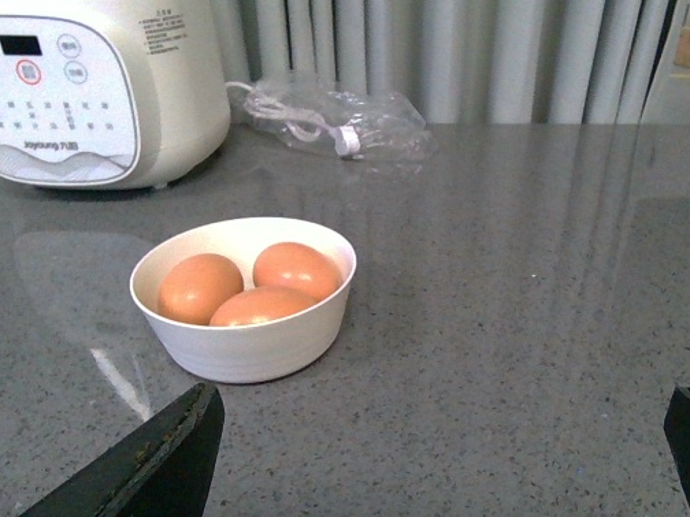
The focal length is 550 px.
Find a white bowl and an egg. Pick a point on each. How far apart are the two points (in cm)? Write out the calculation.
White bowl: at (255, 353), depth ≈ 25.6 cm
Egg: at (203, 279), depth ≈ 28.8 cm
Offset in the image plane ≈ 5.0 cm
Depth offset = 28.8 - 25.6 = 3.2 cm
Straight-line distance = √(offset in the image plane² + depth offset²) = √(5.0² + 3.2²) = 5.9 cm
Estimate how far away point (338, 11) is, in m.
0.657
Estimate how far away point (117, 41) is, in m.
0.406
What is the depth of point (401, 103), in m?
0.609
